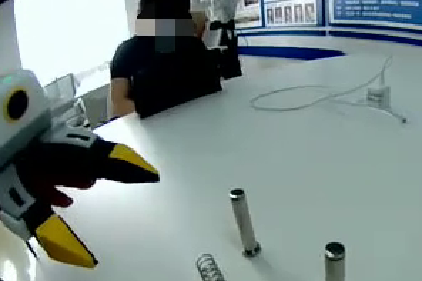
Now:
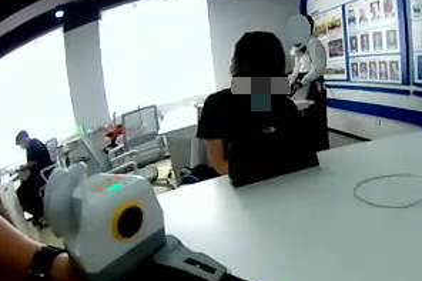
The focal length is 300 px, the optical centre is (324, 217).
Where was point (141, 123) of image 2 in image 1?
[59, 94]
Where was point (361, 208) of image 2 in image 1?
[257, 114]
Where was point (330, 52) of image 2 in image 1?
[245, 0]
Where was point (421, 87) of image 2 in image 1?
[337, 27]
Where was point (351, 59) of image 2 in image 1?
[266, 5]
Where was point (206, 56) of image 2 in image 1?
[120, 18]
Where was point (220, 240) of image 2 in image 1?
hidden
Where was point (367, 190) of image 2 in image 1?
[265, 101]
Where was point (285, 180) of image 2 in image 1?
[188, 105]
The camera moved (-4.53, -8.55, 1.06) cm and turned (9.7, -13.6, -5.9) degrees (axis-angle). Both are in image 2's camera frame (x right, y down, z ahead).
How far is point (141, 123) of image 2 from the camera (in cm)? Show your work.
Match in image 1: (59, 94)
Lens distortion: too large to triangulate
Depth by eye ≈ 280.0 cm
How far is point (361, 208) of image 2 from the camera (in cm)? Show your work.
Match in image 1: (257, 114)
Lens distortion: too large to triangulate
Depth by eye ≈ 53.9 cm
